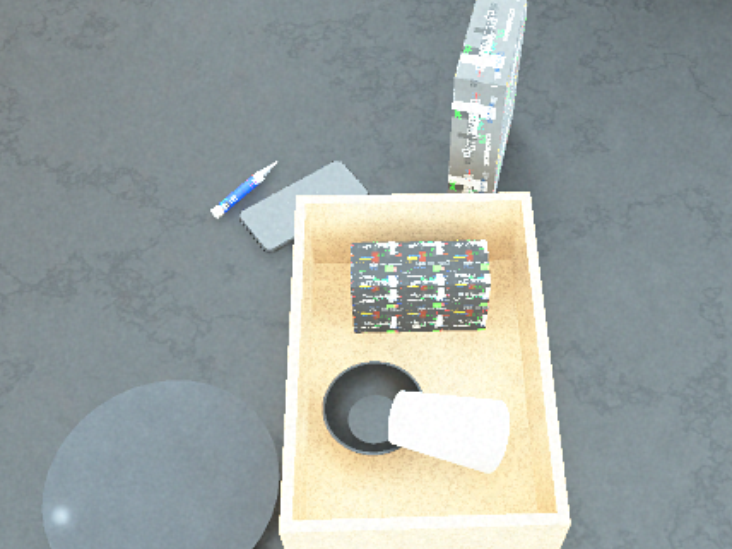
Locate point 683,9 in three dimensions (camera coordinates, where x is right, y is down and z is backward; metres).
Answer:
(0.471, -0.394, -1.390)

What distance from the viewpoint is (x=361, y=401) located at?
1.044m

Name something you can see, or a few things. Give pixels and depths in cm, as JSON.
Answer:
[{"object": "plate", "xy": [159, 491], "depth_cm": 99.9}, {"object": "marker", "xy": [242, 190], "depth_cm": 120.7}, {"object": "bowl", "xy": [365, 406], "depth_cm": 104.1}, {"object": "box", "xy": [486, 88], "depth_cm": 101.9}]

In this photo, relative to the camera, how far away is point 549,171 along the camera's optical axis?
4.018 ft

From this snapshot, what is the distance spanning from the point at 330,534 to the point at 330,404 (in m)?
0.191

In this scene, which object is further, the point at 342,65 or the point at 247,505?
the point at 342,65

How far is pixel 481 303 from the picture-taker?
1046mm

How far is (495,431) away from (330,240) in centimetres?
31.1

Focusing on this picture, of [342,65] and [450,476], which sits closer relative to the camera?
[450,476]

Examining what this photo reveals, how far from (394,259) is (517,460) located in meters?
0.254

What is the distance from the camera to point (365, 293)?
1031 mm

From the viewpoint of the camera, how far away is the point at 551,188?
120.9 cm

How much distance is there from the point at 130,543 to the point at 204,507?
7.8 cm

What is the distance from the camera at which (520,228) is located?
3.474 feet

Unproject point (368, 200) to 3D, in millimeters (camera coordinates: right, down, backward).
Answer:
(3, -81, -1055)

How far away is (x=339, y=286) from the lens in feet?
3.719

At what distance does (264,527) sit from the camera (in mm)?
954
